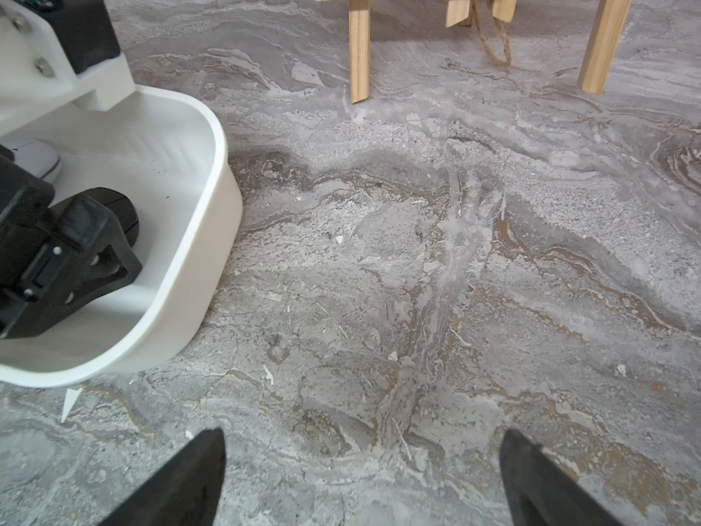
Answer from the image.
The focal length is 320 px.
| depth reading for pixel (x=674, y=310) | 205 mm |
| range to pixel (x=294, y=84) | 295 mm |
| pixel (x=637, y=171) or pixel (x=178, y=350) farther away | Pixel (x=637, y=171) |
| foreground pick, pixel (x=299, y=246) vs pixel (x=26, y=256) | Pixel (x=26, y=256) |
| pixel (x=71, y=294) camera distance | 180 mm |
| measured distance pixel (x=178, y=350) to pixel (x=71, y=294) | 62 mm |
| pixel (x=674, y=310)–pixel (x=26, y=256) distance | 382 mm |
